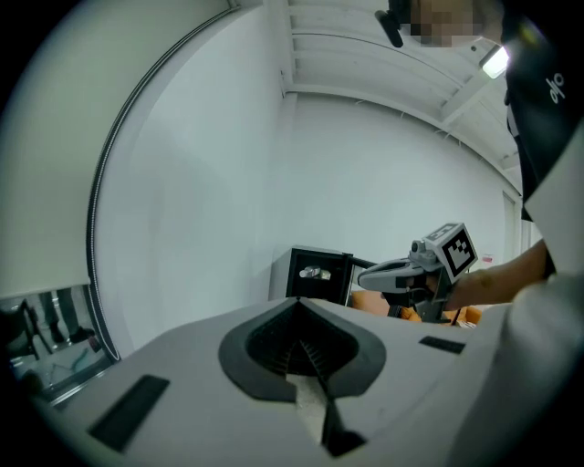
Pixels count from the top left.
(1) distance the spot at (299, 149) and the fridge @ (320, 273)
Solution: About 1.166m.
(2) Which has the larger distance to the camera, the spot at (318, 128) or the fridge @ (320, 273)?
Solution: The spot at (318, 128).
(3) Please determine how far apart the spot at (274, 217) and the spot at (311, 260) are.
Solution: About 0.513m.
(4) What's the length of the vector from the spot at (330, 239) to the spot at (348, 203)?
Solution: About 0.363m.
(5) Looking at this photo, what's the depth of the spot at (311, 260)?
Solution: About 0.899m.
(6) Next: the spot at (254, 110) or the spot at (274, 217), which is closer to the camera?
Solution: The spot at (254, 110).
